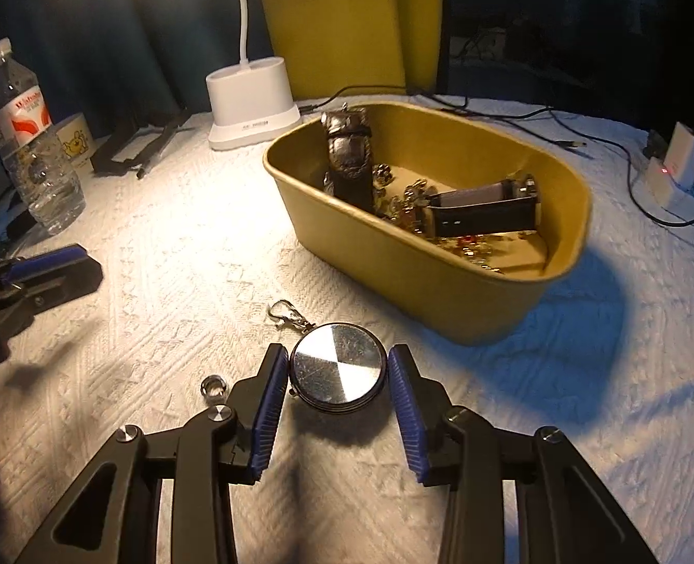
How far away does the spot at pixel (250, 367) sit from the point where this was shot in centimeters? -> 14.1
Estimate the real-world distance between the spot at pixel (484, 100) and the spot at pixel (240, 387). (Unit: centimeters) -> 42.9
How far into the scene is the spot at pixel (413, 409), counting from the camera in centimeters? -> 8.3
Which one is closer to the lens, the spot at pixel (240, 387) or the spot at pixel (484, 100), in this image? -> spot at pixel (240, 387)
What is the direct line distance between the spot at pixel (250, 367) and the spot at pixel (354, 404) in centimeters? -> 5.5
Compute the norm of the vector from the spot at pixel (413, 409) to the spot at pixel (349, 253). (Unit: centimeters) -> 8.3
